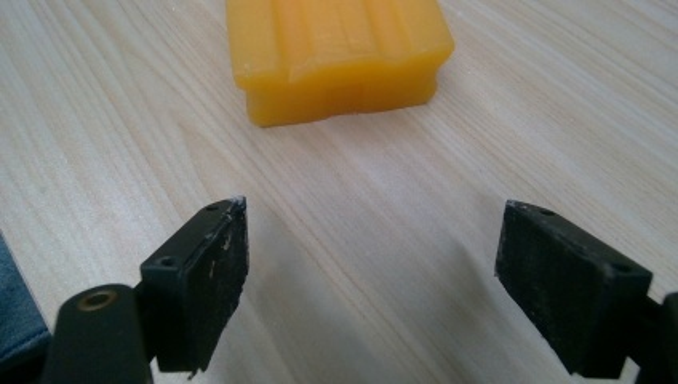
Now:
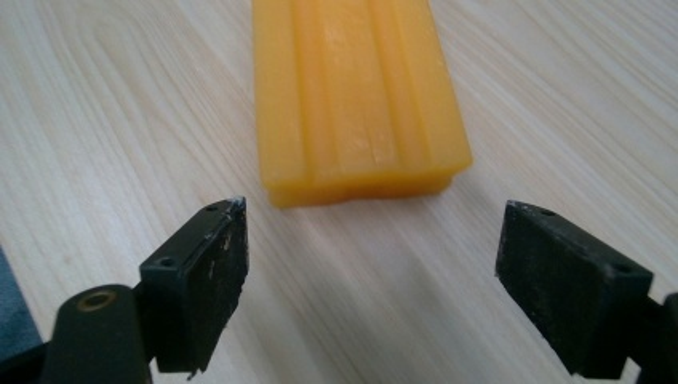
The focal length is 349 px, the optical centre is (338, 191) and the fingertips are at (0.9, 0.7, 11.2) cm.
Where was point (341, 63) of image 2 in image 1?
out of view
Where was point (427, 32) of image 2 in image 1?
out of view
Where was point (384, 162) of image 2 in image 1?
[360, 48]
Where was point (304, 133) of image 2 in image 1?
[275, 15]
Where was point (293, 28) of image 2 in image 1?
out of view
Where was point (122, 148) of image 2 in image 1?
[99, 83]
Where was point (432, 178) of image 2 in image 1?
[414, 70]
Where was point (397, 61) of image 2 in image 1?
out of view
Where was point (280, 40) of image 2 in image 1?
out of view
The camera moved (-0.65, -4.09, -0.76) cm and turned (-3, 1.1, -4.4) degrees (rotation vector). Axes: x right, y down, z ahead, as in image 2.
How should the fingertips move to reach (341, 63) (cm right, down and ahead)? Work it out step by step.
In image 1: out of view, so can't triangulate
Estimated depth ~ 13.1 cm
Right of the camera = (x - centre x) * depth / focal length = (341 - 338) * 13.1 / 349 = 0.1 cm
Down from the camera = (y - centre y) * depth / focal length = (63 - 191) * 13.1 / 349 = -4.8 cm
From the fingertips = (right, down, depth) - fingertips = (0.1, -4.8, 13.1) - (0.9, 0.7, 11.2) = (-0.8, -5.5, 1.9) cm
If I closed now, would that point be between the fingertips? no
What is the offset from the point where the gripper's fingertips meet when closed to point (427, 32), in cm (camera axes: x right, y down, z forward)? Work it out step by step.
In image 1: out of view, so can't triangulate
Estimated depth ~ 13.8 cm
Right of the camera = (x - centre x) * depth / focal length = (427 - 338) * 13.8 / 349 = 3.5 cm
Down from the camera = (y - centre y) * depth / focal length = (32 - 191) * 13.8 / 349 = -6.3 cm
From the fingertips = (right, down, depth) - fingertips = (3.5, -6.3, 13.8) - (0.9, 0.7, 11.2) = (2.6, -7.0, 2.6) cm
If I closed now, would that point be between the fingertips? no
